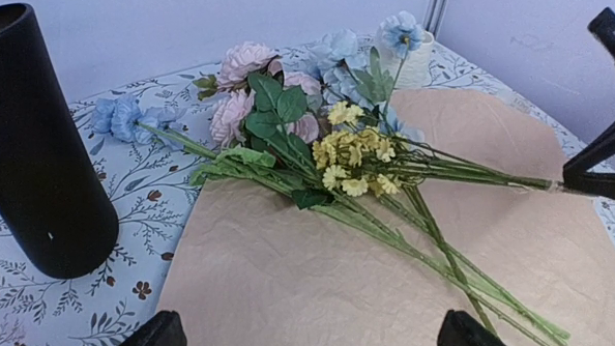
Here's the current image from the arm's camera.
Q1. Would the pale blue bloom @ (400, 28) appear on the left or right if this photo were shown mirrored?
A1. Left

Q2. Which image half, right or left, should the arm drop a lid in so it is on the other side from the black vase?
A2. Right

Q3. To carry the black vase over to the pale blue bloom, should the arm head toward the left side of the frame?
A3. No

